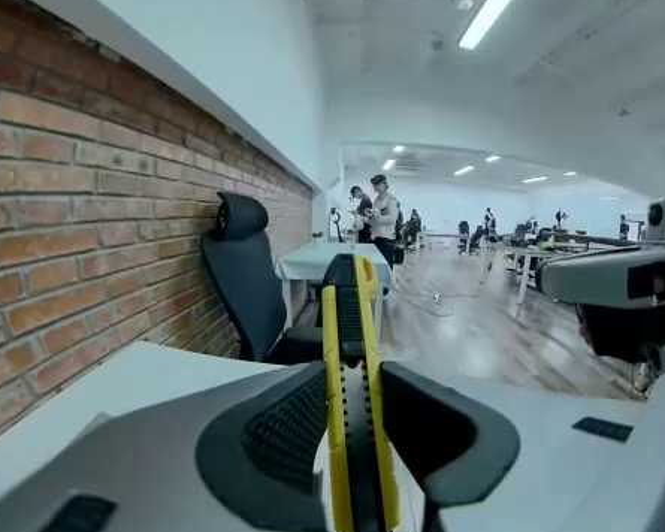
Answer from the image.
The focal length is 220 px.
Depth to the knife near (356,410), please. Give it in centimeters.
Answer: Looks like 9 cm.
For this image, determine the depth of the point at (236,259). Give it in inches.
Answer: Its depth is about 31 in.
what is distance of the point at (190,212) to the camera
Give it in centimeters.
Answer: The depth is 68 cm.
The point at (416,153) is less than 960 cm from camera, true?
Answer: Yes
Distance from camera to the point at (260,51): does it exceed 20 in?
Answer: Yes
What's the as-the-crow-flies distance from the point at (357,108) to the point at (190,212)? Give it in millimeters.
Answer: Close to 2717 mm.
